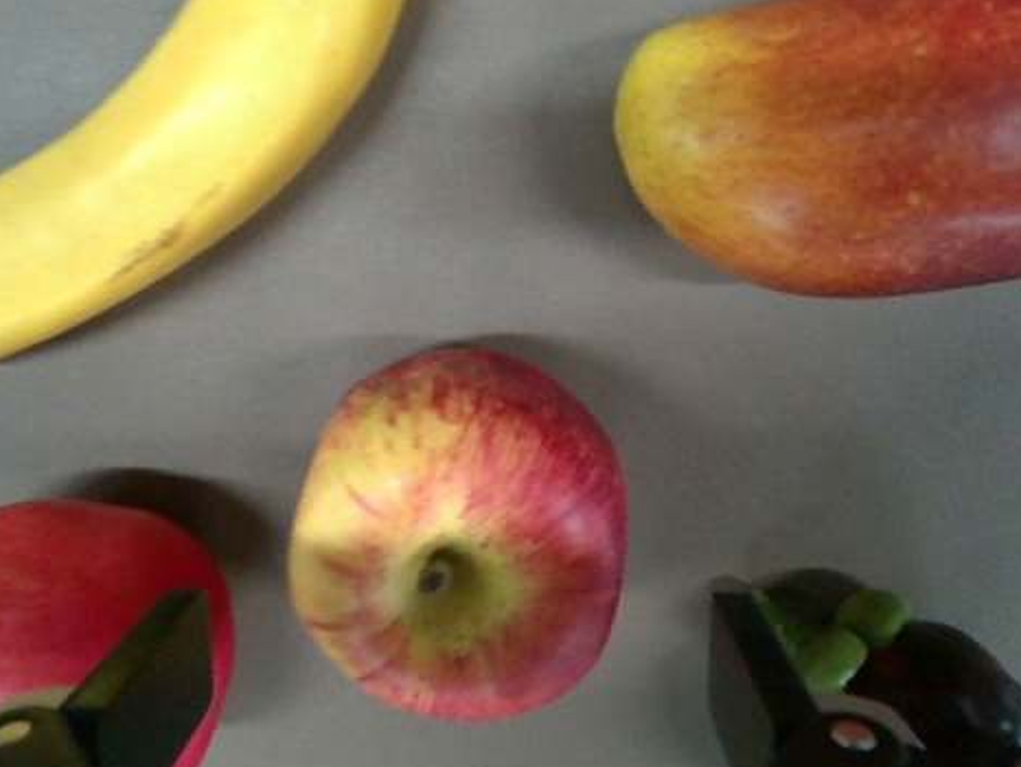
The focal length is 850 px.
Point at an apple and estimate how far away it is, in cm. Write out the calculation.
Position in the image: (459, 527)
Edge pixels: (300, 500), (622, 564)
Size in pixels = √((622 − 300)² + (564 − 500)²) = 328 px
Real size ≈ 6.3 cm
Depth = focal length × real size / size in pixels = 850 × 6.3 / 328 = 16.3 cm
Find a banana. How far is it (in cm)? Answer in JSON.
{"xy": [274, 44], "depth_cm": 16.7}
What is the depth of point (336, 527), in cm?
15.6
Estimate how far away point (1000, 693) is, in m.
0.19
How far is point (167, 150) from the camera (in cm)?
17.0
